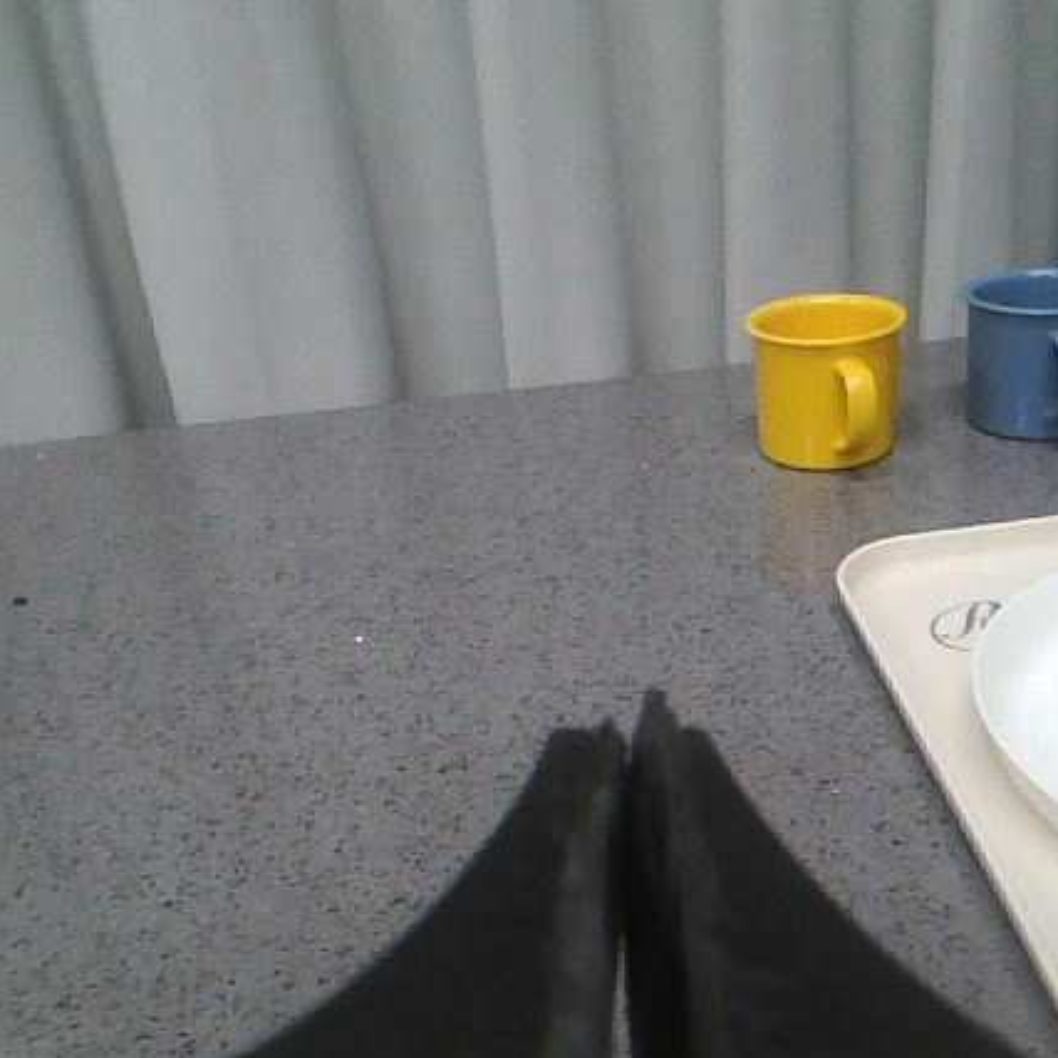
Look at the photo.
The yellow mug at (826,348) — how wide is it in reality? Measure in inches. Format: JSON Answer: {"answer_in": 2.6}
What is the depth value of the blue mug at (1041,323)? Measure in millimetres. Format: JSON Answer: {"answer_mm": 563}
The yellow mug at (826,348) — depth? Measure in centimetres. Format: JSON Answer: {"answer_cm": 54.8}
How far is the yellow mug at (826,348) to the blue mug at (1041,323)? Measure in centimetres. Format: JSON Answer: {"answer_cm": 10.3}
